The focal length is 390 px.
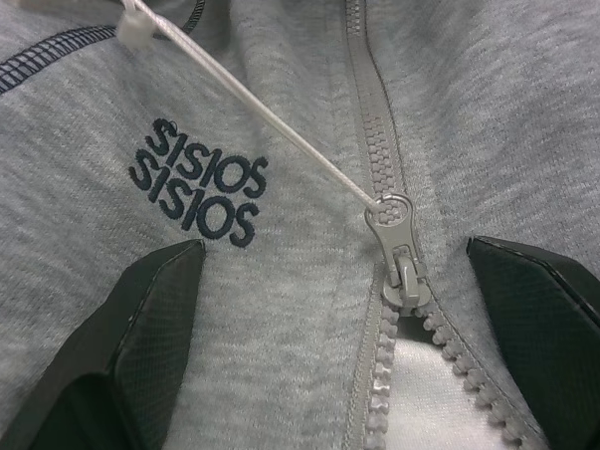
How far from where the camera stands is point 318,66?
136 mm

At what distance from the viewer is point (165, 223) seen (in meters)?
0.103

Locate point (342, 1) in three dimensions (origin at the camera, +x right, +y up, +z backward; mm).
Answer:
(17, 89, -155)

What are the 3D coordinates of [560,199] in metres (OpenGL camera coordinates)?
(0.062, 0.006, -0.093)

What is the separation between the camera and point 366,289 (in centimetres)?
9.8

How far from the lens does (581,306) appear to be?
66 millimetres

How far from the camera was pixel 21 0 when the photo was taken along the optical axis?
111 millimetres

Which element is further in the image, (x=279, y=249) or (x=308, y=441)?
(x=279, y=249)

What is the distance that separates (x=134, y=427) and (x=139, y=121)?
0.076 meters

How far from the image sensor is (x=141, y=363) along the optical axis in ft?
0.212

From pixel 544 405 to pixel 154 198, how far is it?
3.86 inches

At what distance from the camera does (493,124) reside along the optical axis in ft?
0.342

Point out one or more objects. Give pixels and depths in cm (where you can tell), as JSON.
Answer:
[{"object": "black chest logo", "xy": [199, 188], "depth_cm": 11.0}, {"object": "thin white string", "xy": [279, 122]}]

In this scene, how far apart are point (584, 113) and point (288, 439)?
0.332ft

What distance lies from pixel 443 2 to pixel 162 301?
0.127 meters

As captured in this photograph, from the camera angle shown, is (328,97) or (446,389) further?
(328,97)

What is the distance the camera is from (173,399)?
0.077m

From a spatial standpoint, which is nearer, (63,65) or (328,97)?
(63,65)
